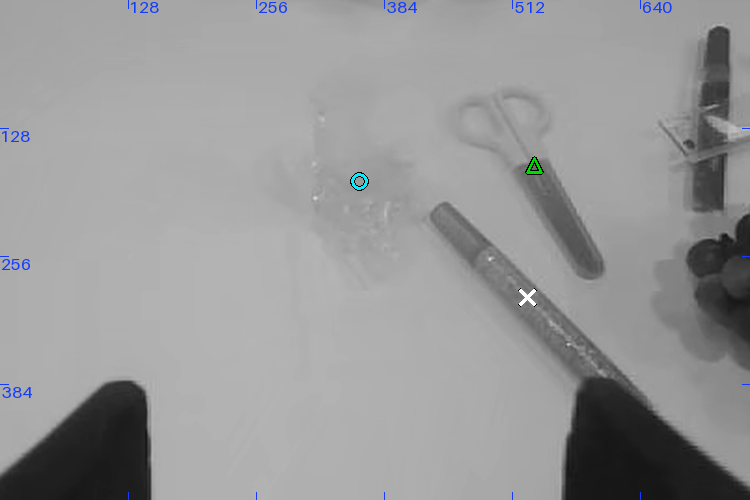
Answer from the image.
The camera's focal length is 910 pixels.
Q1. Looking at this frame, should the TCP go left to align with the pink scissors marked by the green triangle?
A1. no

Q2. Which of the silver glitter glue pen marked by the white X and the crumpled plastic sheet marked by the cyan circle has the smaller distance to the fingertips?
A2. the silver glitter glue pen

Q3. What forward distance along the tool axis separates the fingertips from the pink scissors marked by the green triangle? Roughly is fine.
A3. ~335mm

